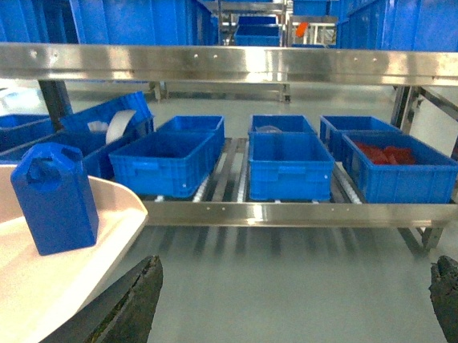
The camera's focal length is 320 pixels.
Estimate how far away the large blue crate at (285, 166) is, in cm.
121.8
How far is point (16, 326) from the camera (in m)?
0.209
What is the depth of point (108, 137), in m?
1.491
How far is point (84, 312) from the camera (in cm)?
7.4
